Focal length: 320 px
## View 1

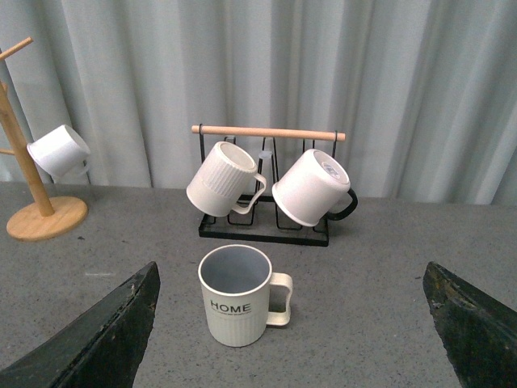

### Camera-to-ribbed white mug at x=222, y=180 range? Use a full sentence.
The distance from the camera to the ribbed white mug at x=222, y=180 comes out to 0.478 m.

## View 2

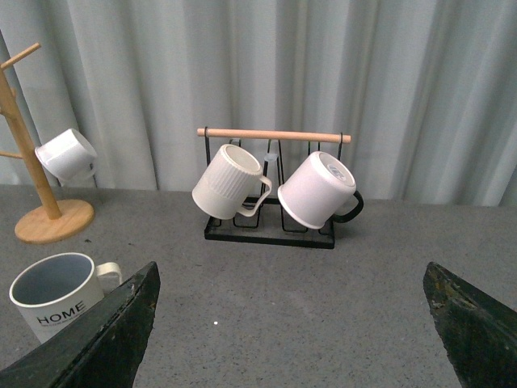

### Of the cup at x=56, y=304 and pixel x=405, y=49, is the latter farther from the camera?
Yep

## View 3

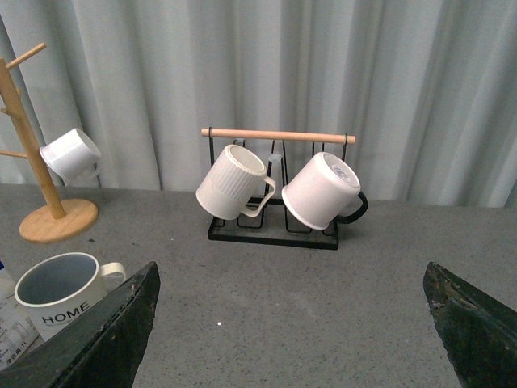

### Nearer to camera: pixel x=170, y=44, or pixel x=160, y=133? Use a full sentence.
When pixel x=170, y=44 and pixel x=160, y=133 are compared by distance to the camera, the closer is pixel x=170, y=44.

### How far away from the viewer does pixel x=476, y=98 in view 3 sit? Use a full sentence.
By my estimate, pixel x=476, y=98 in view 3 is 0.561 m from the camera.

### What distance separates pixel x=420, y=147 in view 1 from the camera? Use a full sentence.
By my estimate, pixel x=420, y=147 in view 1 is 0.666 m from the camera.

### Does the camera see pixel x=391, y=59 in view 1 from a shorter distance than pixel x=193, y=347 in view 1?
Nope

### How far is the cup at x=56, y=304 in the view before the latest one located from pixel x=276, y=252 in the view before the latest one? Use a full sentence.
The actual distance between the cup at x=56, y=304 in the view before the latest one and pixel x=276, y=252 in the view before the latest one is close to 0.315 m.

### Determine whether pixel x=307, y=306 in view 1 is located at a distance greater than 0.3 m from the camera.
Yep

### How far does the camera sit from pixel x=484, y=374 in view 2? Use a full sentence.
The camera sees pixel x=484, y=374 in view 2 at a depth of 0.076 m.

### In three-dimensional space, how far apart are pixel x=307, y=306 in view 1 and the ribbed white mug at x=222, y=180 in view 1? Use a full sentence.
From pixel x=307, y=306 in view 1 to the ribbed white mug at x=222, y=180 in view 1 it is 0.215 m.

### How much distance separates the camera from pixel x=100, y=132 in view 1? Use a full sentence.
The depth of pixel x=100, y=132 in view 1 is 0.639 m.

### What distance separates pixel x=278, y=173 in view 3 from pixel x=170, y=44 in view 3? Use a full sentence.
Pixel x=278, y=173 in view 3 and pixel x=170, y=44 in view 3 sit about 0.295 m from each other.

